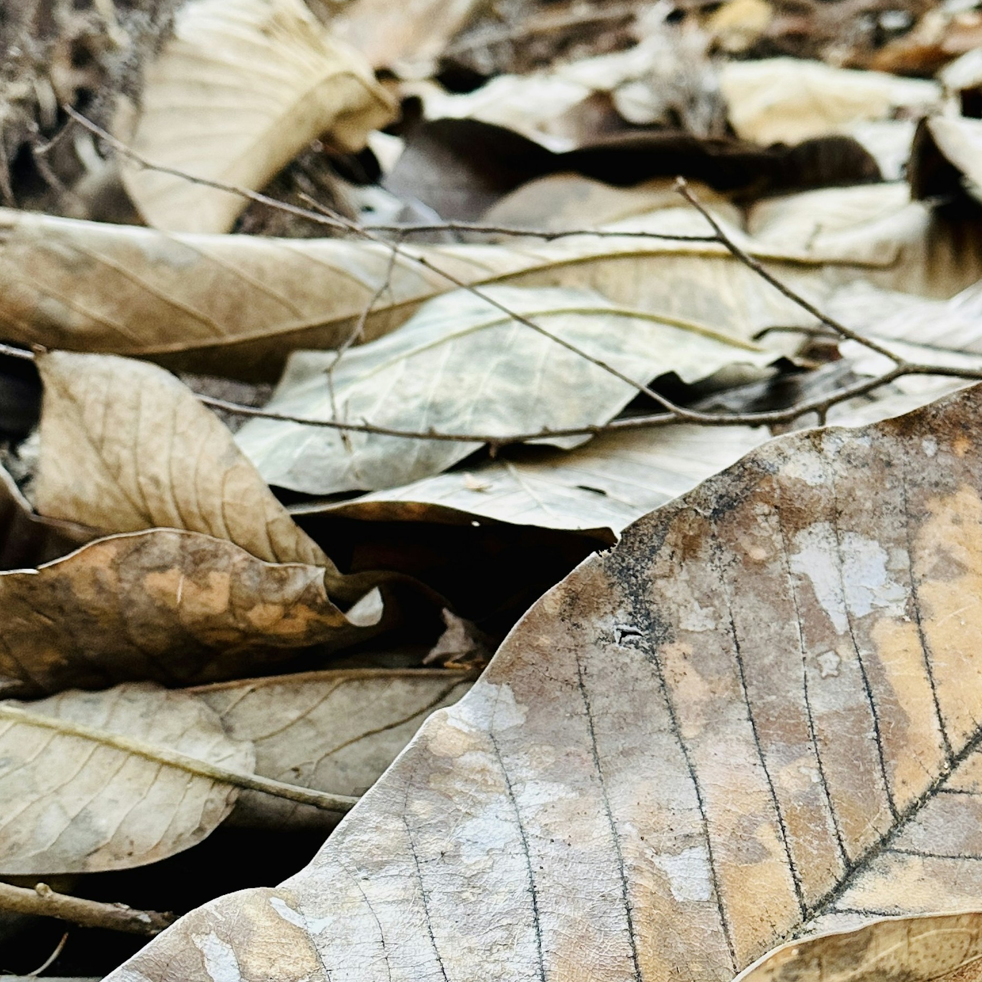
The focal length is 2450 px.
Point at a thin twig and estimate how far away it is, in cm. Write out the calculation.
Location: (788, 292)
Opposite edges: (679, 199), (911, 371)
Span in the image = sqrt((911 - 679)**2 + (371 - 199)**2) = 289 px
Physical span ~ 5.3 cm
Depth = focal length * physical span / span in the image = 2450 * 5.3 / 289 = 44.9 cm
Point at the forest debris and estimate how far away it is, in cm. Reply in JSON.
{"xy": [651, 907], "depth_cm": 34.3}
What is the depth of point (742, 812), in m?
0.353
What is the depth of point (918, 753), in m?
0.360
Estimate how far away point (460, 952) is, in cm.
33.8
